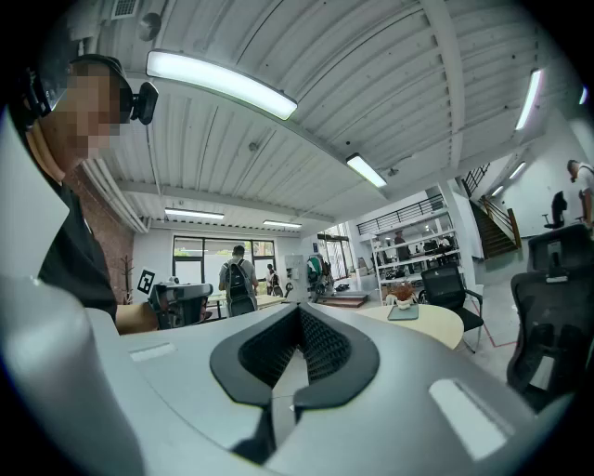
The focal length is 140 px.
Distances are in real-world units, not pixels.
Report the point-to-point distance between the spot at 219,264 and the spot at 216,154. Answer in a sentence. A string stretched from the spot at 219,264 to the spot at 216,154 would measure 364 centimetres.
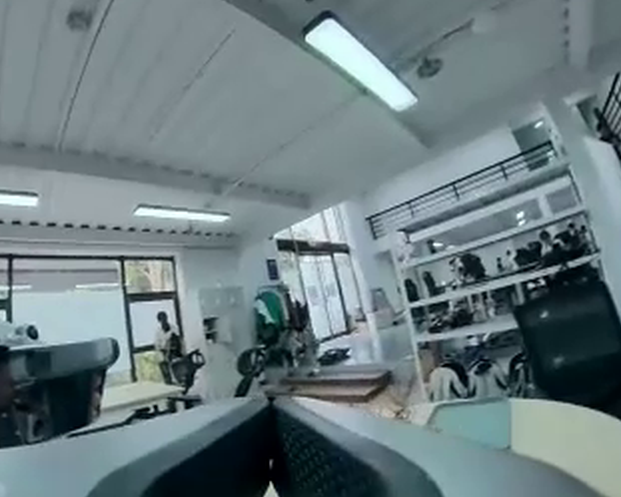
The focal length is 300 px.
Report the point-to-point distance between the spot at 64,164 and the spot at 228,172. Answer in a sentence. A string stretched from the spot at 64,164 to the spot at 228,172 would measure 177 centimetres.
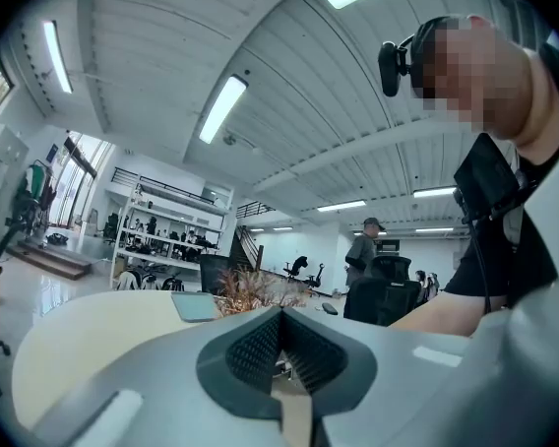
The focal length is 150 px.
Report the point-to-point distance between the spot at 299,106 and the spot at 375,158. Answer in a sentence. A string stretched from the spot at 299,106 to the spot at 375,158 would measure 150 centimetres.
